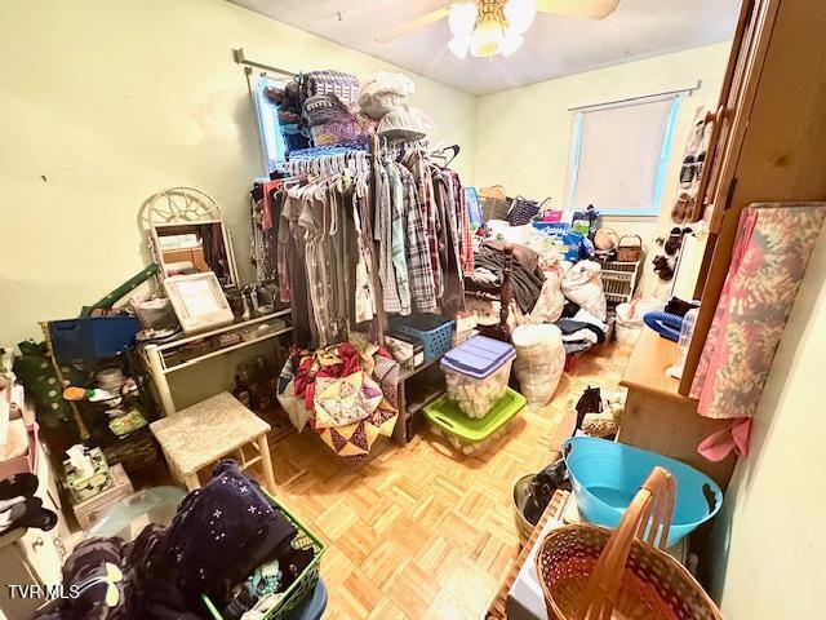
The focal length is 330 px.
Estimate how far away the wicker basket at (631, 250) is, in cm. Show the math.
Edges: (629, 234), (629, 262)
Physical span ≈ 29.4 cm
Span in the image = 262 - 234 = 28 px
Distance = focal length · physical span / span in the image = 330 · 29.4 / 28 = 346.5 cm
